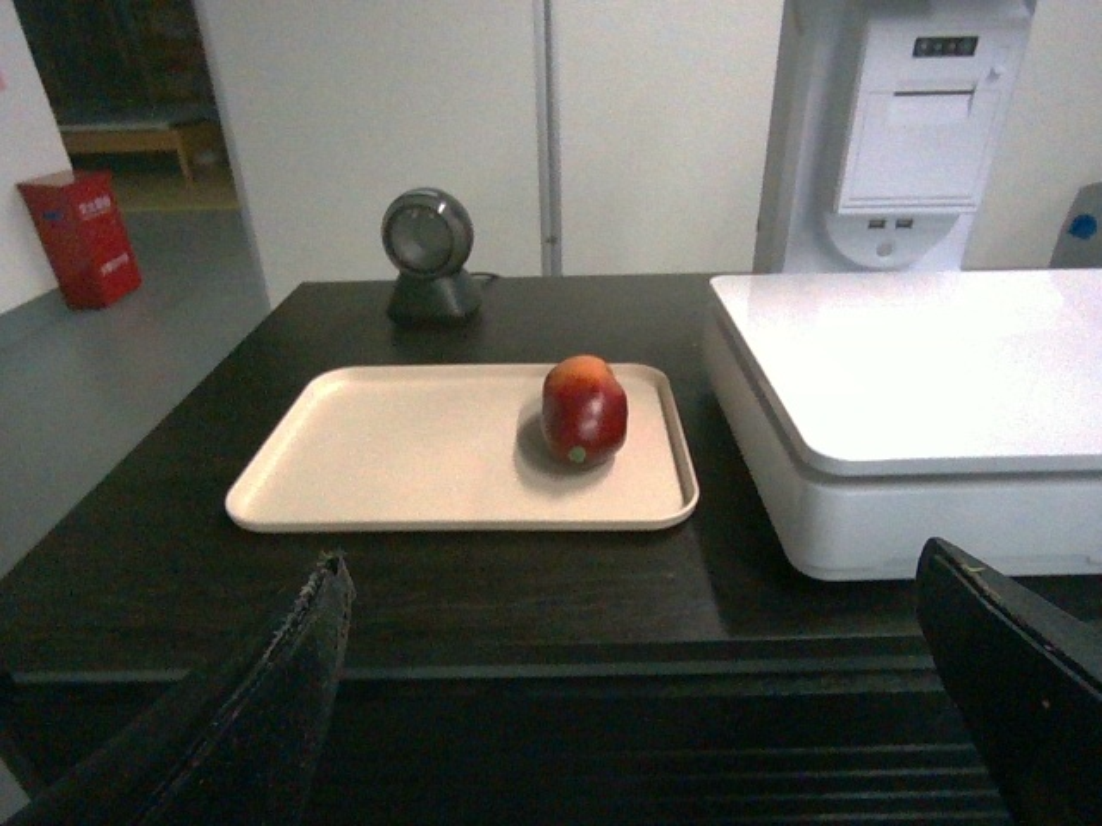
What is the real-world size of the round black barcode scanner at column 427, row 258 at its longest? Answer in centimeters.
14
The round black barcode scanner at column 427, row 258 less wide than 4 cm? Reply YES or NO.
NO
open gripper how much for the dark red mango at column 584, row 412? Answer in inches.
2
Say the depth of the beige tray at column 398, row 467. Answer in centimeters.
49
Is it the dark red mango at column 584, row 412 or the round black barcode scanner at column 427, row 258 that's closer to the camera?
dark red mango
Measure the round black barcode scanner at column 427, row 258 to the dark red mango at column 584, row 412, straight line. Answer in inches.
13
